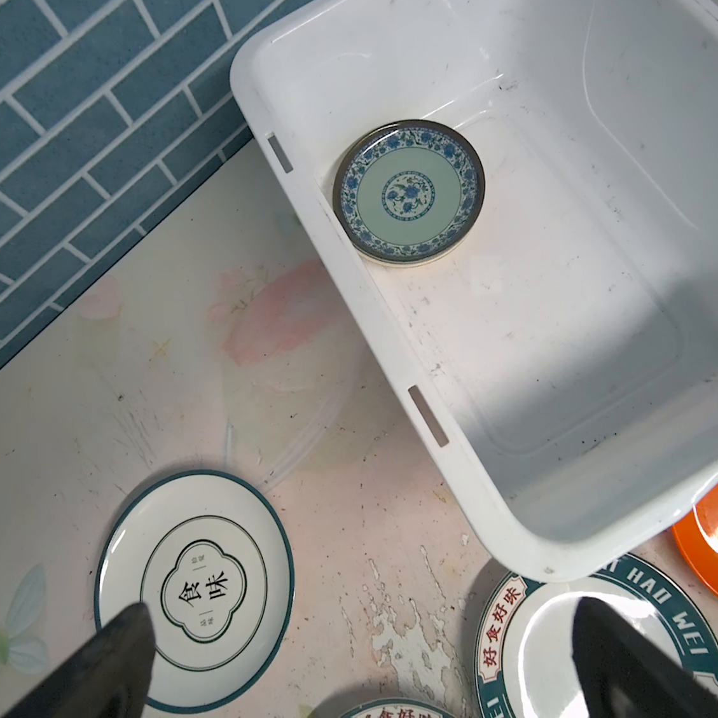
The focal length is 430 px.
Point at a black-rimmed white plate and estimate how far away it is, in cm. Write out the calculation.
Pixel: (196, 554)
Opposite edges: (138, 497), (258, 677)
Size in the image = √((258 - 138)² + (677 - 497)²) = 216 px
Actual size ≈ 18.0 cm
Depth = focal length × actual size / size in the image = 430 × 18.0 / 216 = 35.8 cm
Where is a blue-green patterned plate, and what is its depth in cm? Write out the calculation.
Pixel: (408, 181)
Opposite edges: (375, 129), (444, 251)
Size in the image = √((444 - 375)² + (251 - 129)²) = 140 px
Actual size ≈ 14.3 cm
Depth = focal length × actual size / size in the image = 430 × 14.3 / 140 = 43.9 cm
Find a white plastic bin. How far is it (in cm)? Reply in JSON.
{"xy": [701, 276], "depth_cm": 37.5}
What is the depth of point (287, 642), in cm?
36.5
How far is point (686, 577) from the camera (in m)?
0.342
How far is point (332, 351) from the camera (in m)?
0.425
